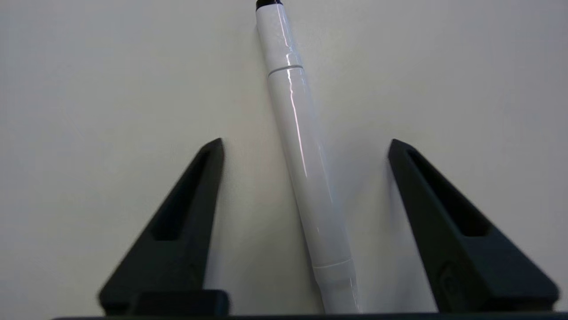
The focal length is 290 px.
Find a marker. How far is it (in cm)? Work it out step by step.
Pixel: (293, 105)
Edge pixels: (286, 161), (324, 152)
Size in pixels = √((324 − 286)² + (161 − 152)²) = 39 px
Real size ≈ 1.6 cm
Depth = focal length × real size / size in pixels = 290 × 1.6 / 39 = 11.9 cm
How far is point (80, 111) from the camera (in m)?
0.127
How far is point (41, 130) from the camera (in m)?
0.125
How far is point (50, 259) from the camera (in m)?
0.116
